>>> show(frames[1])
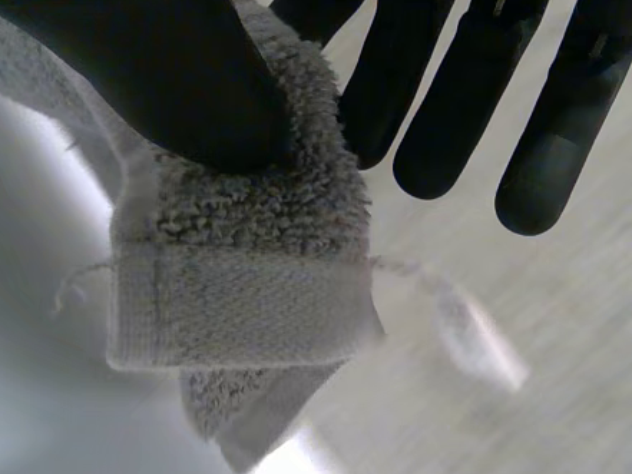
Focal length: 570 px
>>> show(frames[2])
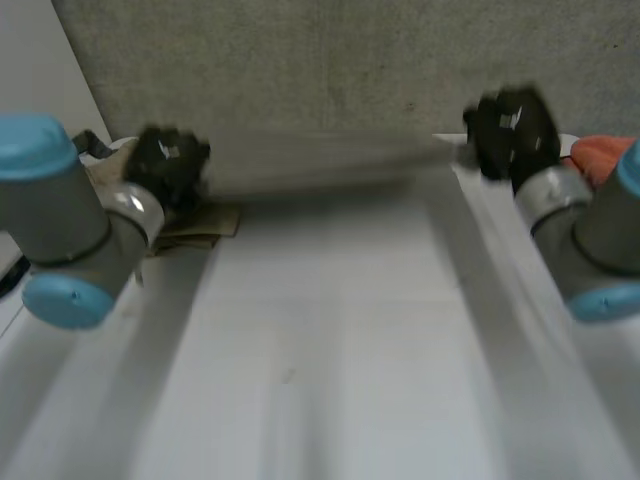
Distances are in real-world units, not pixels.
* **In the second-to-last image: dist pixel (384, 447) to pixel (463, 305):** 16.1 centimeters
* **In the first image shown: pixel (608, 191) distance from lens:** 52.2 centimeters
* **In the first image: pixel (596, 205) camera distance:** 52.4 centimeters
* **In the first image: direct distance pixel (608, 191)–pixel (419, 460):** 32.0 centimeters
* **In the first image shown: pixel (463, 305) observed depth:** 55.0 centimeters
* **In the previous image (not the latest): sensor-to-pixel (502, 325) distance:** 54.0 centimeters
